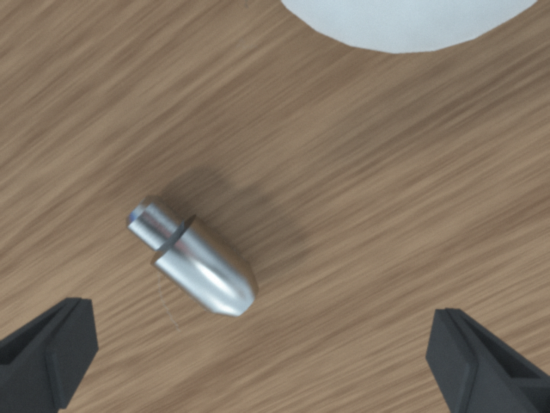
please estimate depth for the spot at pixel (219, 58)
Give it in cm. Roughly is fine. Use a full sentence.
=> The picture puts the spot at pixel (219, 58) at a depth of 12 centimetres.
please estimate depth for the plug at (194, 257)
Give it in cm. Roughly is fine. Use a full sentence.
=> The picture puts the plug at (194, 257) at a depth of 12 centimetres.
please estimate depth for the spot at pixel (510, 298)
Give it in cm. Roughly is fine. Use a full sentence.
=> The picture puts the spot at pixel (510, 298) at a depth of 15 centimetres.
